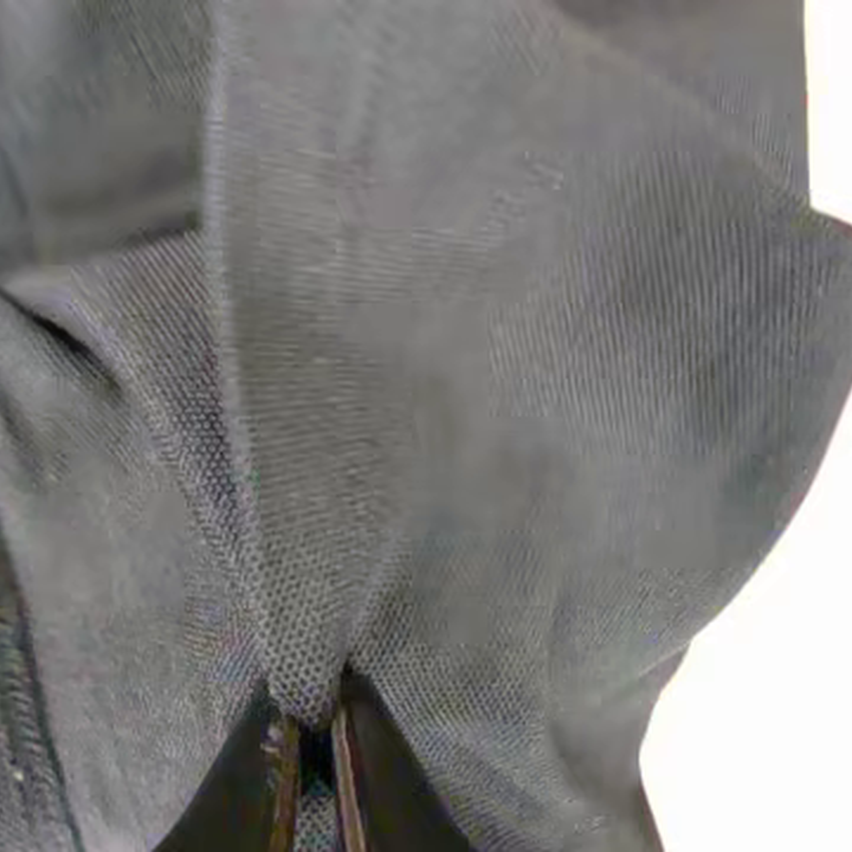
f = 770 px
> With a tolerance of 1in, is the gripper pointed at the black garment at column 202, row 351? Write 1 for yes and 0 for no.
0
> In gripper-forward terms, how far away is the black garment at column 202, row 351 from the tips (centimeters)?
4.8
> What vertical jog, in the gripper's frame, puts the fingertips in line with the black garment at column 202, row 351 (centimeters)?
2.9 up
